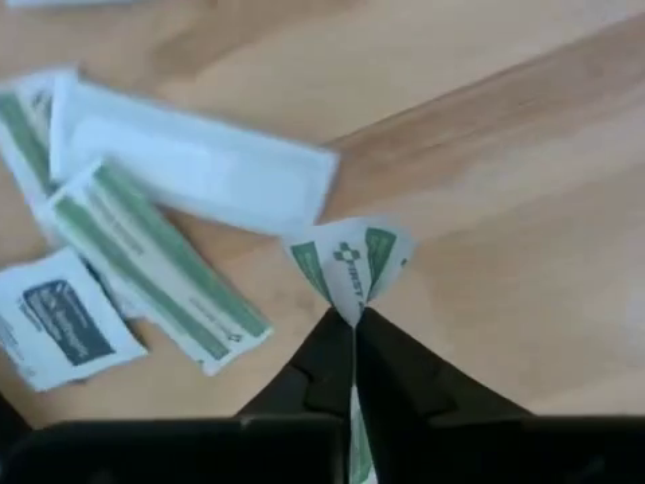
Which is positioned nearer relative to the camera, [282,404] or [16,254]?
[282,404]

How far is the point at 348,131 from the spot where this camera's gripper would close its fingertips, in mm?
64

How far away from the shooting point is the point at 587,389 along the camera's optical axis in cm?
19.0

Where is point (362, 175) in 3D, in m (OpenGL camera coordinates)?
(0.013, 0.022, -0.147)

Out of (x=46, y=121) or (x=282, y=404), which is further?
(x=46, y=121)

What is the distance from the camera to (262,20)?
0.415 feet

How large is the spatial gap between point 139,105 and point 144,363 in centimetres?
10.2

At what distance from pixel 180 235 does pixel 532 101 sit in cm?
12.4

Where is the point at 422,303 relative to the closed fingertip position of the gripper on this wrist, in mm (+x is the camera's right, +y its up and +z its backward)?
(32, -3, -59)

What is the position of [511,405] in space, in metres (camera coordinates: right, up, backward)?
(0.026, -0.023, -0.062)

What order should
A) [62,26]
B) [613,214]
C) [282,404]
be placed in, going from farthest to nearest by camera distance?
[613,214]
[62,26]
[282,404]

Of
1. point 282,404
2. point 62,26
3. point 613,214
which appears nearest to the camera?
point 282,404

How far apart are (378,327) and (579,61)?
109 mm

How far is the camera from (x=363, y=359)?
0.09 m

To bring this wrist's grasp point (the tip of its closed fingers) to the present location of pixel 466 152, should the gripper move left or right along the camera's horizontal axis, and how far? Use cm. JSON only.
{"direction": "right", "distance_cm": 4.1}

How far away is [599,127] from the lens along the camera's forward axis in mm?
144

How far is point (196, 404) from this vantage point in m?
0.18

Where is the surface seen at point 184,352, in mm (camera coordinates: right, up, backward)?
(-56, -45, -172)

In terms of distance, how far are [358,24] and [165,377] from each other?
0.491ft

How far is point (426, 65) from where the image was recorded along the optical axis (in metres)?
0.13

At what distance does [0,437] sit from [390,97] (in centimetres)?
20.1

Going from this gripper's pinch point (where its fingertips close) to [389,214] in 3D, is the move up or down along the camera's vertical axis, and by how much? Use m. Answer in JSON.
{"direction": "up", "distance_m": 0.030}

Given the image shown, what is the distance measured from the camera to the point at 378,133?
0.14 meters

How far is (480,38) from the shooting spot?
13.2 cm

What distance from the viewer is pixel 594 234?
0.525ft

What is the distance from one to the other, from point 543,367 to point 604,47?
12.2cm
